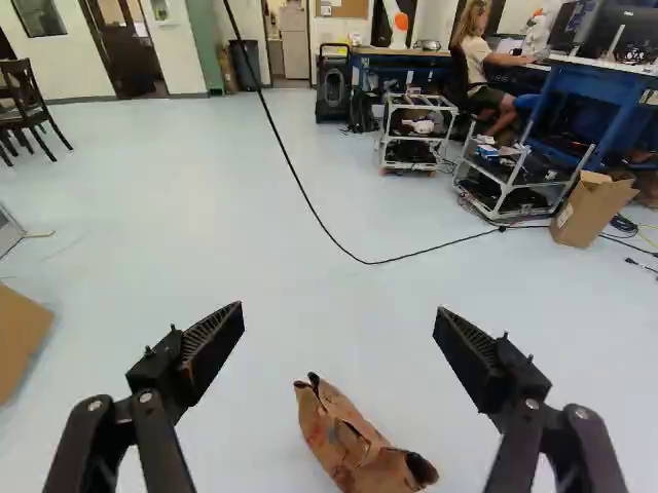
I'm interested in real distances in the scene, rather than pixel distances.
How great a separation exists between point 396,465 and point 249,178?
232.5cm

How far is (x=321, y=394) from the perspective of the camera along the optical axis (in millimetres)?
631

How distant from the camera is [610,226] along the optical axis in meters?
1.850

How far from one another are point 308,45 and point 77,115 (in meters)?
4.834

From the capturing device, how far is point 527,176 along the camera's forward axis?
1.688m

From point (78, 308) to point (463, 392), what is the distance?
1.790m

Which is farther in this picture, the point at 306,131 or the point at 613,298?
the point at 306,131

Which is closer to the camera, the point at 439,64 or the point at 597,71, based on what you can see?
the point at 597,71

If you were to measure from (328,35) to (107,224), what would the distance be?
18.564 feet

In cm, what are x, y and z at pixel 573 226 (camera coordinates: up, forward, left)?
(21.2, 158.2, -155.5)

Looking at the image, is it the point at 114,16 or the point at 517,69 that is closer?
the point at 517,69

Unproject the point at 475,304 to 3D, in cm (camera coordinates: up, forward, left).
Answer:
(-23.7, 125.1, -70.7)

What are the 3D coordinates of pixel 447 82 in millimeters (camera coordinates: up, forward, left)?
(2304, 3157, -1439)

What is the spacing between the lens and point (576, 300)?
4.194 feet

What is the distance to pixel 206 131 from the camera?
10.709 ft

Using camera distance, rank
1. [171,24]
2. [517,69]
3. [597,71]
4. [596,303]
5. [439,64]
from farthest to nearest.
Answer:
[171,24] → [439,64] → [517,69] → [597,71] → [596,303]

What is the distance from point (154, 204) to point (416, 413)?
2213 mm

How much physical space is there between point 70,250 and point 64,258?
0.078 metres

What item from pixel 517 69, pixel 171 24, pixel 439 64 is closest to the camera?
pixel 517 69

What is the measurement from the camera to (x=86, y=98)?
4.588m

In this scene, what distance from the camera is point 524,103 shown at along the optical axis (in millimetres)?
2493

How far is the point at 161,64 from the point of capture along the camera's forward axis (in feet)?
14.717

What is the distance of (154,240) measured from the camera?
1.575 m
